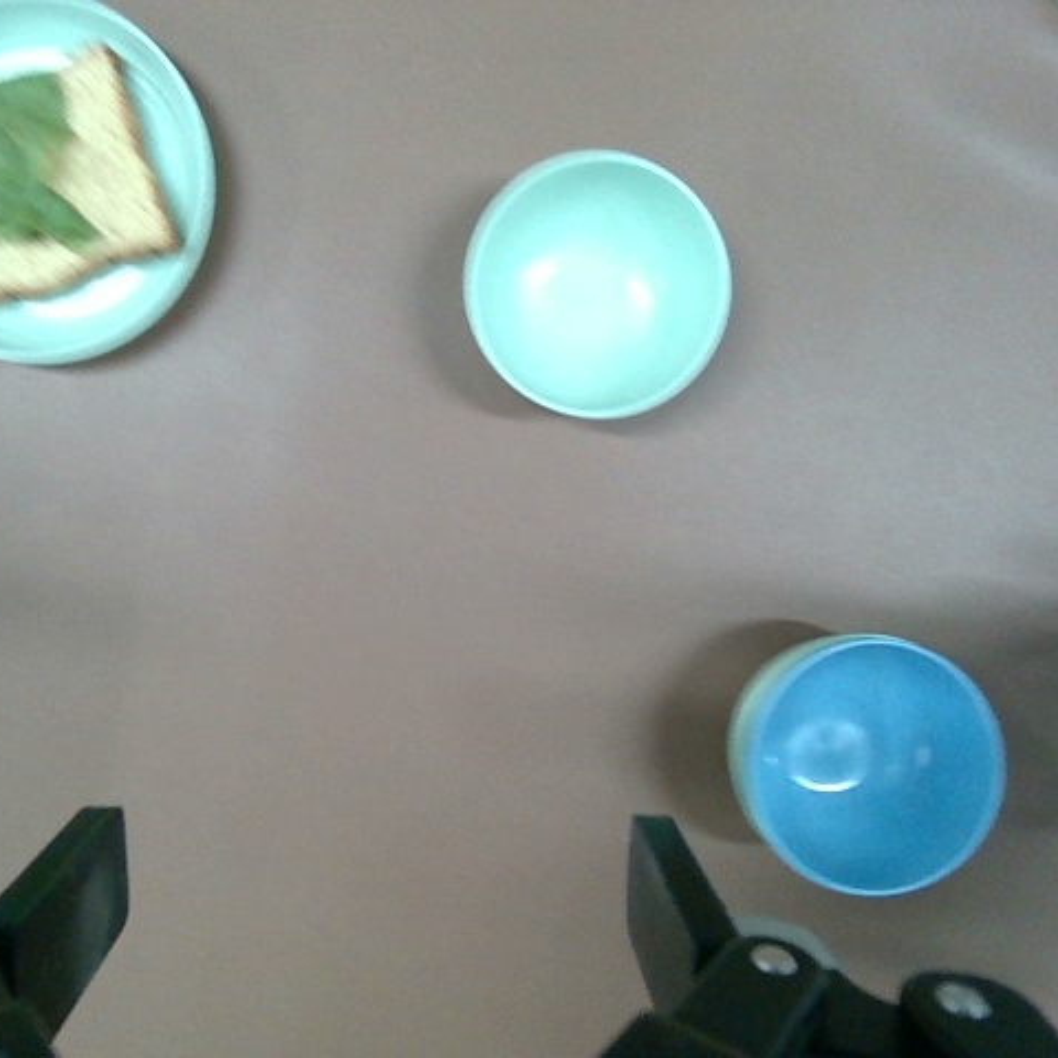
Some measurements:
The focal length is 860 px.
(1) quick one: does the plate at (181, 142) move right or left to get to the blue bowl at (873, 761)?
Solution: right
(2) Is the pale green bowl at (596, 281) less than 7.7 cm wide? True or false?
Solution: false
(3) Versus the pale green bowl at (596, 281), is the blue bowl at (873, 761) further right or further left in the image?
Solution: right
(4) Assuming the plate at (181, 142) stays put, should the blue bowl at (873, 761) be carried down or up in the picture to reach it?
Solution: up
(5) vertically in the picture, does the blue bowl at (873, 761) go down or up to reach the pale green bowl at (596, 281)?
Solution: up
